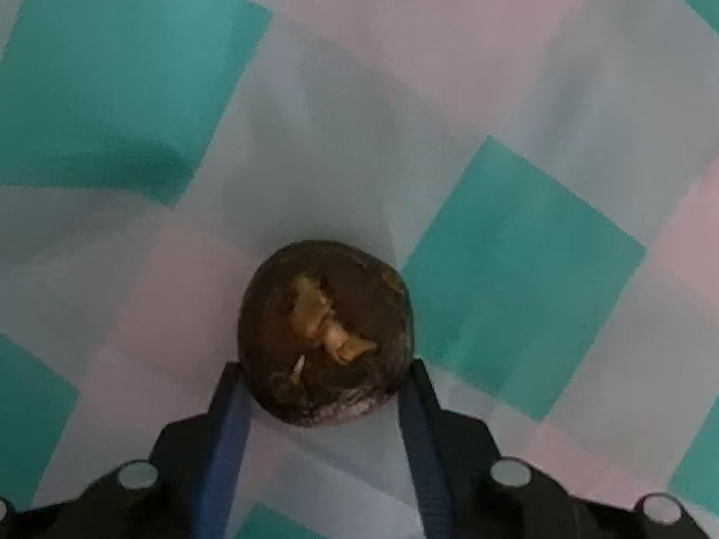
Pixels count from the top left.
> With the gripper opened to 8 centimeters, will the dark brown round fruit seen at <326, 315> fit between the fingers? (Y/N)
Y
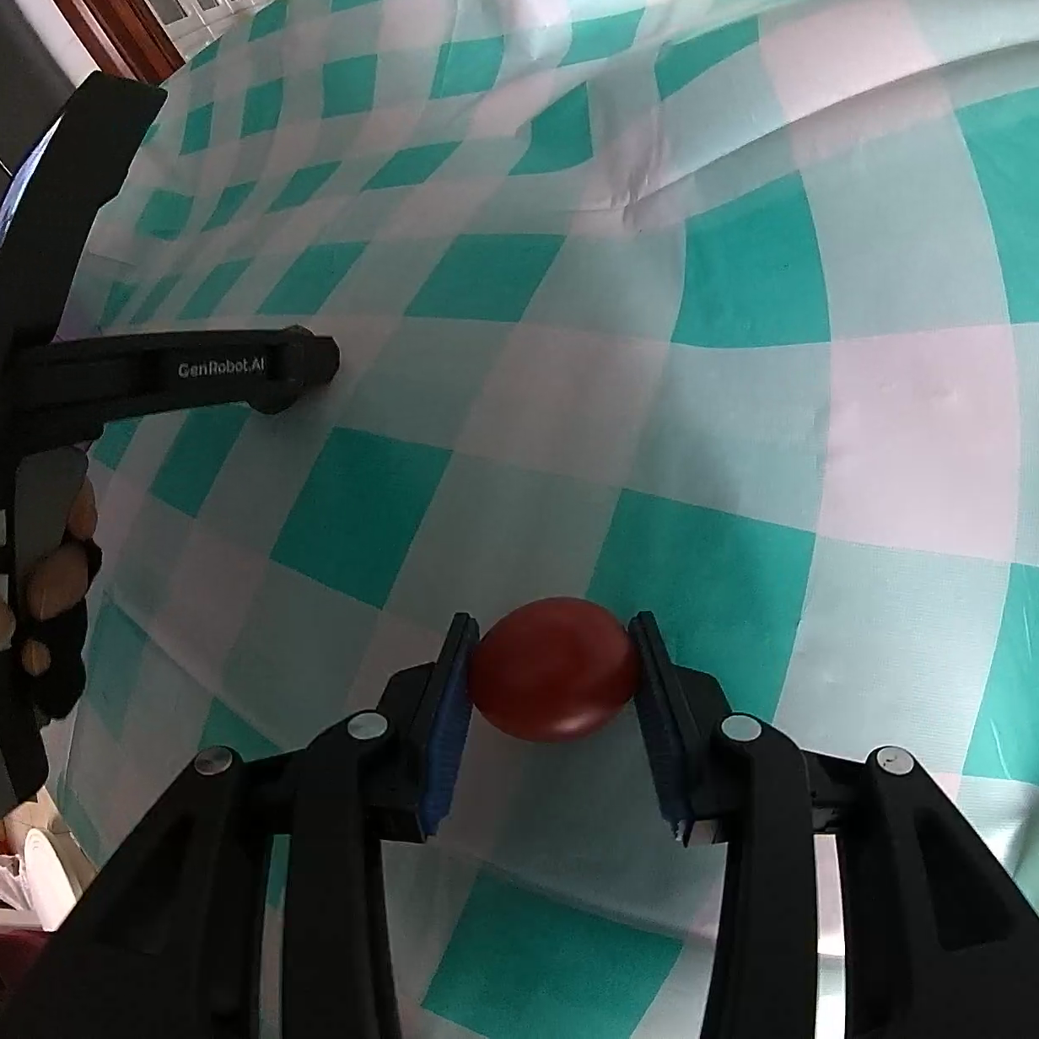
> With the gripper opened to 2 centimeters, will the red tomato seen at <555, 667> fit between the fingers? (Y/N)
N
